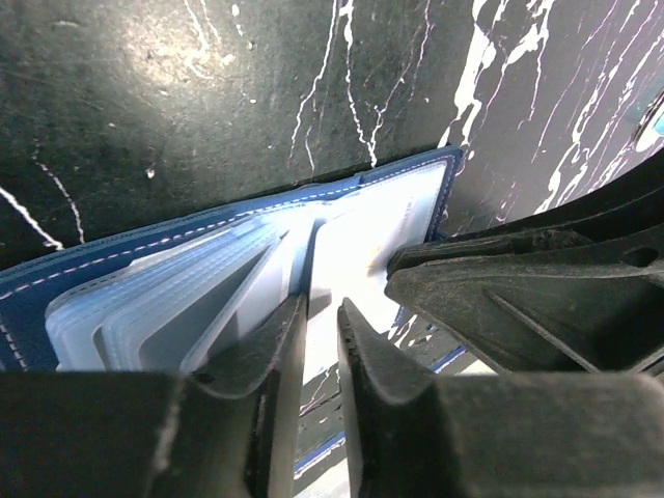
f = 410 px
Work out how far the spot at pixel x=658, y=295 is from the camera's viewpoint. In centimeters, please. 12.9cm.
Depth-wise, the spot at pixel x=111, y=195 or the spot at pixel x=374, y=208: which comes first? The spot at pixel x=111, y=195.
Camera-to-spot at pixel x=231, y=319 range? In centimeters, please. 10.9cm.
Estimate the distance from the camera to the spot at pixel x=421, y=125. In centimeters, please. 14.1cm.
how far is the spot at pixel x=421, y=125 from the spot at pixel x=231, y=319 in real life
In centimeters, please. 9.1cm.
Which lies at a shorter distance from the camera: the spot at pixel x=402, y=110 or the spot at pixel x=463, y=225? The spot at pixel x=402, y=110.
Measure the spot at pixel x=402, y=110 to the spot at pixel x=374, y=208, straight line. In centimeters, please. 3.4cm.
